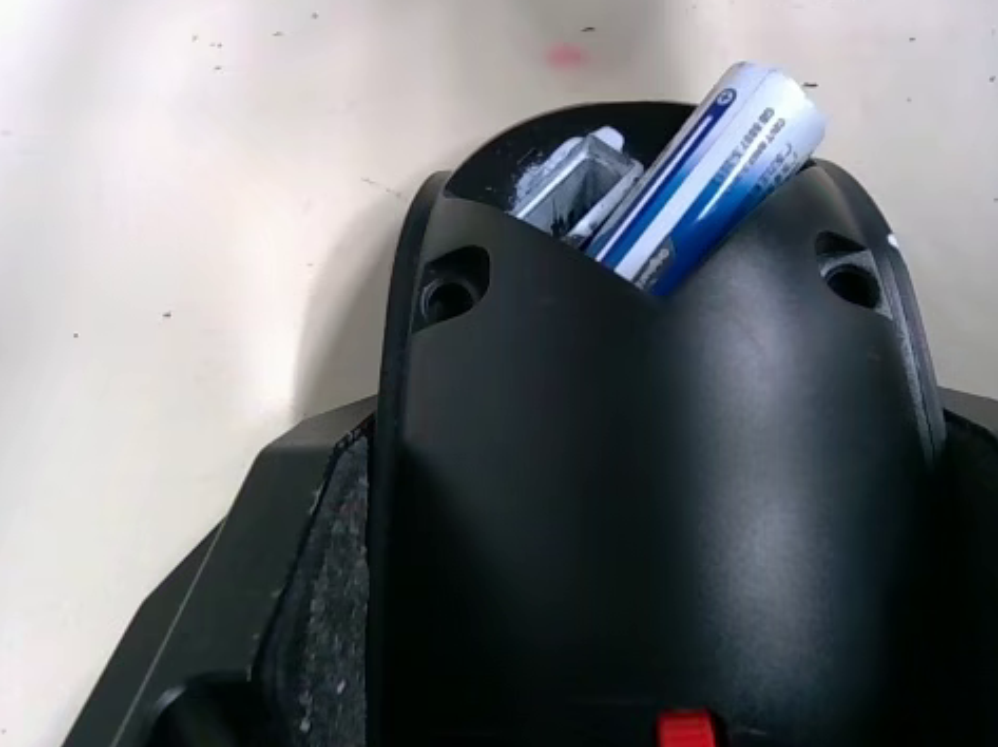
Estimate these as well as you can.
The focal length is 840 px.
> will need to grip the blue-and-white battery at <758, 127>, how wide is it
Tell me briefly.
Somewhere near 0.5 inches.
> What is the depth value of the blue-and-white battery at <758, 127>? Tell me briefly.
Somewhere near 3.7 inches.
